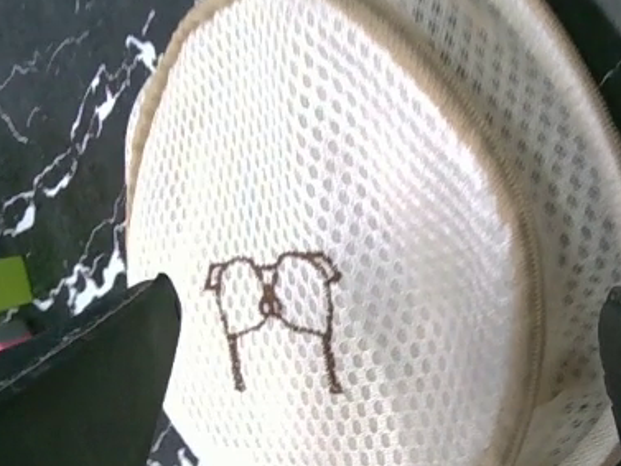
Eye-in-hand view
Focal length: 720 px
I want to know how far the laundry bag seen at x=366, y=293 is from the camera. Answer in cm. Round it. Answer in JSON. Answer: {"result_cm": 17}
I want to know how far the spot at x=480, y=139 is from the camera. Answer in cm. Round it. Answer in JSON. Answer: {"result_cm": 14}
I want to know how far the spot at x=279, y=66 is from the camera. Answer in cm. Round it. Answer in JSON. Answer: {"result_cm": 18}
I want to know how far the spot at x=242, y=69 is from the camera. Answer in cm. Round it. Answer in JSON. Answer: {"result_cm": 19}
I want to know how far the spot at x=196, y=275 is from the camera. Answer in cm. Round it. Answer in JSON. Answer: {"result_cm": 22}
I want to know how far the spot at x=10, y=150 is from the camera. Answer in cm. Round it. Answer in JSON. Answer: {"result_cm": 38}
